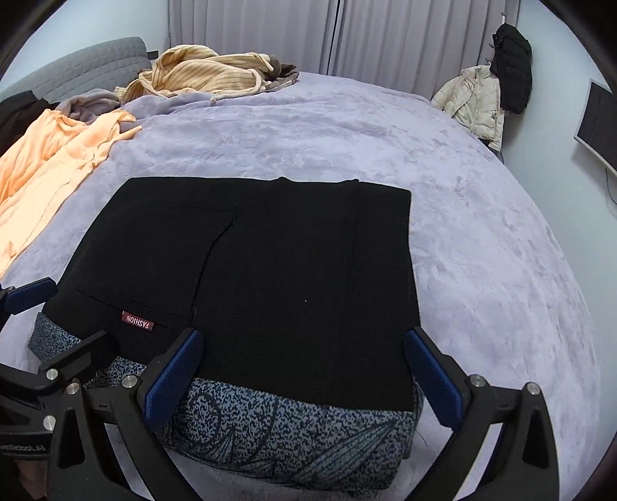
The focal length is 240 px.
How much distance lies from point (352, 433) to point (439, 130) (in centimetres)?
77.6

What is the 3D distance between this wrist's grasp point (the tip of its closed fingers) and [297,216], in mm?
67

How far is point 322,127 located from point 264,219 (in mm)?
326

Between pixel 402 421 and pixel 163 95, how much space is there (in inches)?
34.73

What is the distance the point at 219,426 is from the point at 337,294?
8.3 cm

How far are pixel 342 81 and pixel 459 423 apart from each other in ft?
4.110

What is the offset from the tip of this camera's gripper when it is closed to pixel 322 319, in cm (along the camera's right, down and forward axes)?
(0.8, -1.0, -2.2)

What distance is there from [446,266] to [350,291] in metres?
0.137

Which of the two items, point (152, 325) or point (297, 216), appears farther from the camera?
point (297, 216)

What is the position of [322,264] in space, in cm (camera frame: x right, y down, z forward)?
(1.1, 0.1, 12.5)

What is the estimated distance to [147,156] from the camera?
1.019 ft

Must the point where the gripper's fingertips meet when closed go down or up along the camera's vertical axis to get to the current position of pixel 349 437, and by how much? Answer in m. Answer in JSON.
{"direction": "down", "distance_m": 0.031}

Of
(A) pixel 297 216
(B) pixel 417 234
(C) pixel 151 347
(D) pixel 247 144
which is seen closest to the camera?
(C) pixel 151 347

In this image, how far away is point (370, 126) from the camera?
0.405 metres

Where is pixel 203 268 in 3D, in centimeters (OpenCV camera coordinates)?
(-5.5, 0.3, 12.4)

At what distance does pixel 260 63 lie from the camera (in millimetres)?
647

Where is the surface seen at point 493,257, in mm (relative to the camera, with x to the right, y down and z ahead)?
(221, -6, 208)

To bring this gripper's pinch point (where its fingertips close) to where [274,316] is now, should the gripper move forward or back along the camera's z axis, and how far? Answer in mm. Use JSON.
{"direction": "back", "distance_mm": 22}

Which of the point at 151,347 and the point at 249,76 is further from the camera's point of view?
the point at 249,76

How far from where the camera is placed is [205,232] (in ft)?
0.466

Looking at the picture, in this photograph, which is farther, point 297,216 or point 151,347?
point 297,216

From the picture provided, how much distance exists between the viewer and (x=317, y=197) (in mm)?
156

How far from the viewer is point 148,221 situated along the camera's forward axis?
0.150 meters

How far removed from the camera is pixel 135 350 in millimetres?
92

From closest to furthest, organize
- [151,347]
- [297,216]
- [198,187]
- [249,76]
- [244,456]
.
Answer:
[244,456] → [151,347] → [297,216] → [198,187] → [249,76]

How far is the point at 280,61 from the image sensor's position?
122.3cm

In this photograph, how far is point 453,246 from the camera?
0.700 feet
